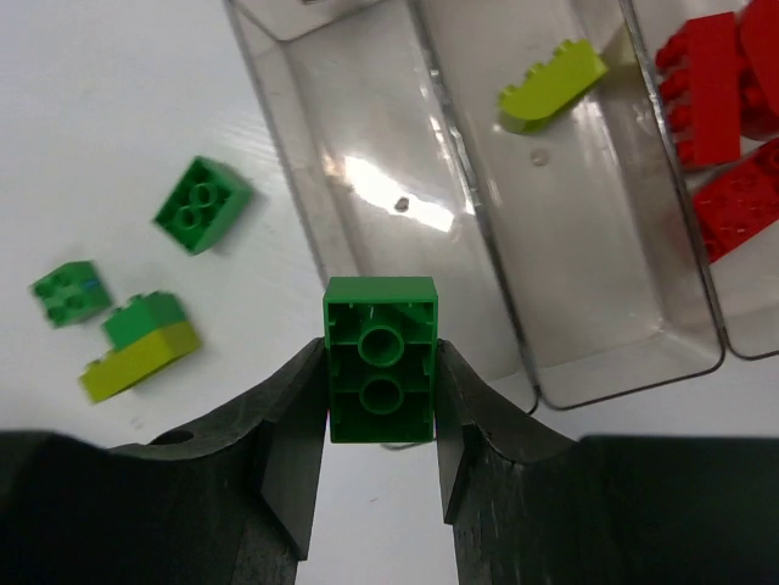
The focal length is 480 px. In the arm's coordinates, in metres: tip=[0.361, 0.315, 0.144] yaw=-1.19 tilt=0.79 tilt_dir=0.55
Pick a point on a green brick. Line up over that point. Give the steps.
Green brick: at (380, 305)
Spot straight below the gripper: (381, 350)
Offset right in the image: about 0.002 m
Offset up in the image: about 0.015 m
Image right, in the arm's axes = (cos(yaw), sin(yaw)) = (cos(-1.19), sin(-1.19)) = (0.372, -0.928)
Image up, in the arm's axes = (-sin(yaw), cos(yaw)) = (0.928, 0.372)
Move = offset right * image right + offset up * image up = 0.002 * (0.372, -0.928) + 0.015 * (0.928, 0.372) = (0.015, 0.004) m
Target = tip + move = (0.361, 0.315) + (0.015, 0.004) = (0.376, 0.319) m
Length of the move = sqrt(0.015^2 + 0.004^2) = 0.016 m
Lined up to begin with (within 0.02 m)? 0.016 < 0.02, so yes
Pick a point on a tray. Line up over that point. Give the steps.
Tray: at (366, 146)
Spot straight below the gripper: (381, 350)
Offset right in the image: about -0.035 m
Offset up in the image: about 0.087 m
Image right, in the arm's axes = (cos(yaw), sin(yaw)) = (cos(-1.19), sin(-1.19)) = (0.372, -0.928)
Image up, in the arm's axes = (-sin(yaw), cos(yaw)) = (0.928, 0.372)
Move = offset right * image right + offset up * image up = -0.035 * (0.372, -0.928) + 0.087 * (0.928, 0.372) = (0.068, 0.065) m
Target = tip + move = (0.361, 0.315) + (0.068, 0.065) = (0.429, 0.380) m
Length of the move = sqrt(0.068^2 + 0.065^2) = 0.094 m
Lined up to begin with (within 0.02 m)? 0.094 >= 0.02, so no
